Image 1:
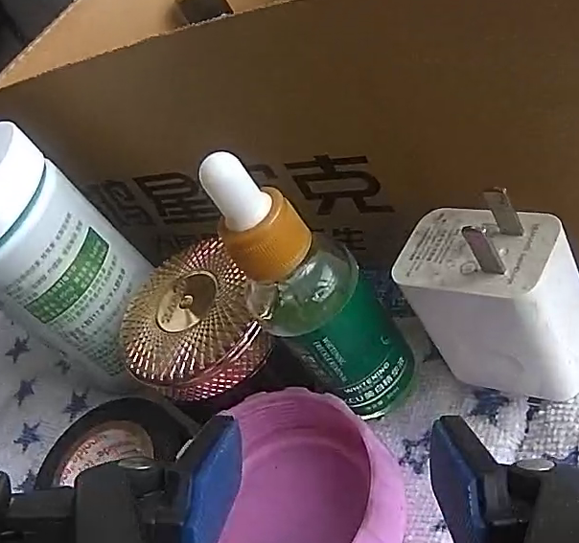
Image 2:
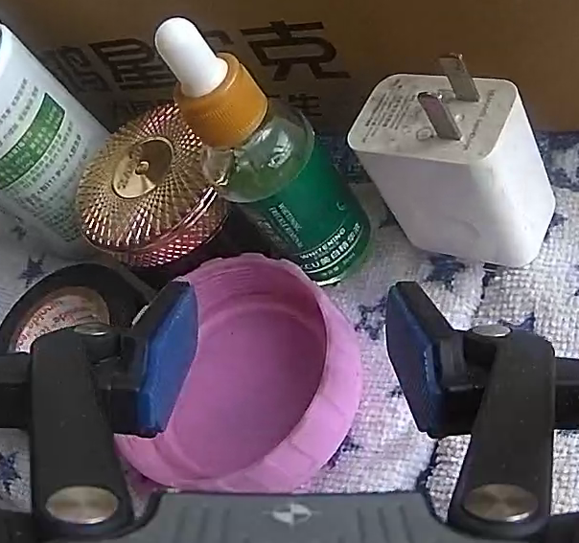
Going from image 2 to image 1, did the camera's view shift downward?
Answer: No.
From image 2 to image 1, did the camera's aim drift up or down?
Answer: Up.
